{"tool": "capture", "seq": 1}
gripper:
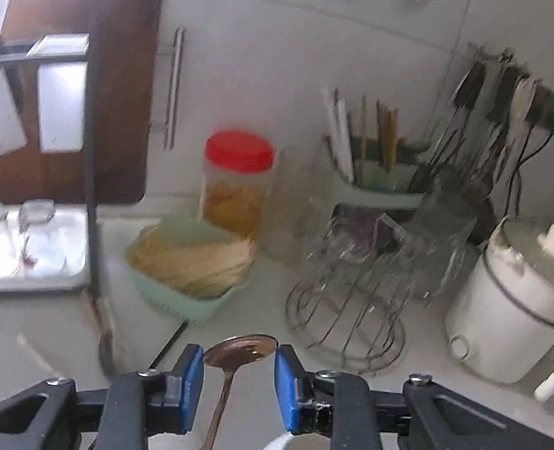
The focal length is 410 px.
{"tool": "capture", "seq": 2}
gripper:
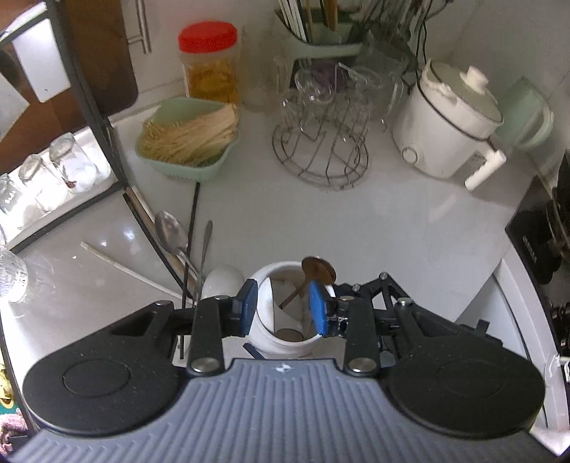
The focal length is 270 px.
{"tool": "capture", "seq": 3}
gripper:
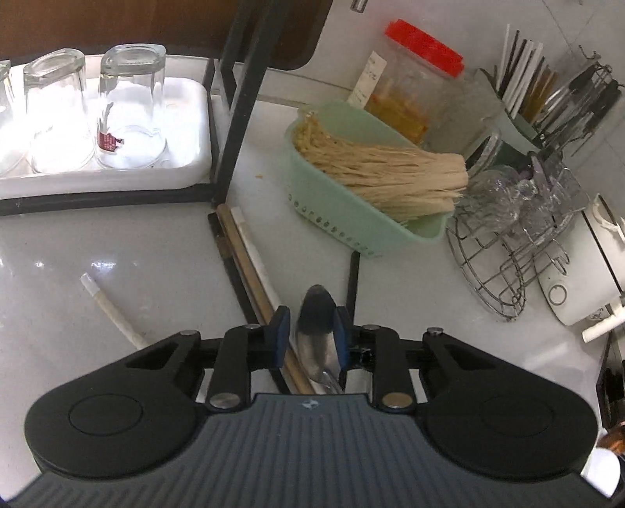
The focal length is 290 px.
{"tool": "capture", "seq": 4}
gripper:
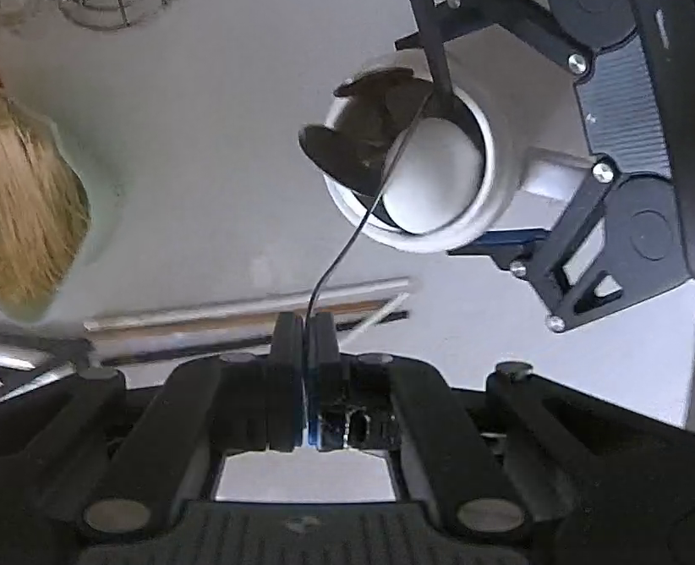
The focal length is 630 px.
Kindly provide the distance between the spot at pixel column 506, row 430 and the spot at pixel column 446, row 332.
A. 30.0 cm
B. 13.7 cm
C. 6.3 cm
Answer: A
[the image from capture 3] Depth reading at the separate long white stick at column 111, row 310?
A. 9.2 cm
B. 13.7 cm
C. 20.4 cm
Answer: B
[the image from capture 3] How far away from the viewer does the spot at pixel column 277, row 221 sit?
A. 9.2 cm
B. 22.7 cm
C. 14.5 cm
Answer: B
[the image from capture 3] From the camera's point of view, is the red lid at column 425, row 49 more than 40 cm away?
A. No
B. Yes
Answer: A
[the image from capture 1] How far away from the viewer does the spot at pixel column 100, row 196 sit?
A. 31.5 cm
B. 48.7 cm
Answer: B
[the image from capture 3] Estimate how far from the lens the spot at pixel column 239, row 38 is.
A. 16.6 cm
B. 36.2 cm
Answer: A
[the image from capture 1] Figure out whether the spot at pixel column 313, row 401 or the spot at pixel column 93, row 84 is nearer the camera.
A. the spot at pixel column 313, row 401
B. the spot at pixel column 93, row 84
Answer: A
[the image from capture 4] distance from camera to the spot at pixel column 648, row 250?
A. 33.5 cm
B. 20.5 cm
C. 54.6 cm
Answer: B
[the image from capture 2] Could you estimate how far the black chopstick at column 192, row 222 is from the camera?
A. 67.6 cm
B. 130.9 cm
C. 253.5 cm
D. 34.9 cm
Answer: D
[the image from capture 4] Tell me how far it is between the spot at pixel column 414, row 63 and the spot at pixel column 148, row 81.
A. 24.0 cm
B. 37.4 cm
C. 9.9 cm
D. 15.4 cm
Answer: A
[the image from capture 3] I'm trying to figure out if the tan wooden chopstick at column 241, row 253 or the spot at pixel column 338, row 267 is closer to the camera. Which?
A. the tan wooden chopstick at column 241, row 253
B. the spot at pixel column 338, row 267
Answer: A
